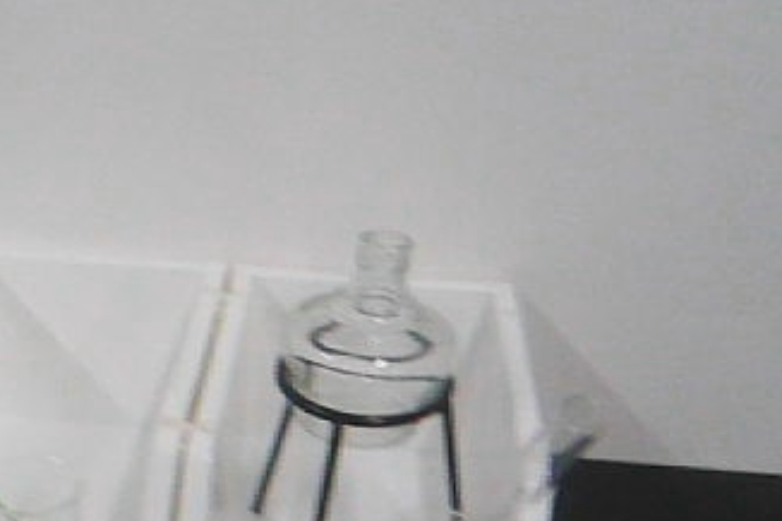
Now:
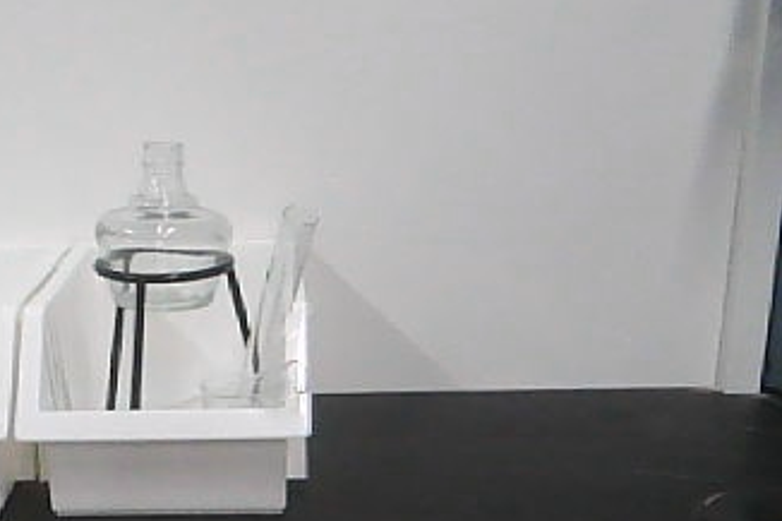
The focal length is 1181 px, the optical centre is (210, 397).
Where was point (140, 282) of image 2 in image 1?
[337, 421]
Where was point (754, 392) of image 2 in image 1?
out of view
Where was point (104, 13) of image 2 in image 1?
out of view
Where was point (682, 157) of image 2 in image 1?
out of view
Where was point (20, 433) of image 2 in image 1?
out of view
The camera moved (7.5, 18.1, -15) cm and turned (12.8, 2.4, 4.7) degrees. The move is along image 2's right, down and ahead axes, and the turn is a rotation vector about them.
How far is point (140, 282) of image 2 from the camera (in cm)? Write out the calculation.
Match in image 1: (337, 421)
Lens distortion: small
Without the rotation = (337, 421) rotated by (-12.8, -2.4, -4.7) degrees = (303, 681)
Parallax in y = 681 - 282 = 399 px
Pixels from centre = 681 - 397 = 284 px
Depth = (focal length · move down - pixels from centre · move ahead) / parallax = (1181 · 18.1 - 284 · (-15)) / 399 = (21376.1 - (-4260)) / 399 = 25636.1 / 399 = 64.3 cm
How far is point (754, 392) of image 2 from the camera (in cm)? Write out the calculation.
Match in image 1: out of view, so can't triangulate
Depth by eye ≈ 81.3 cm
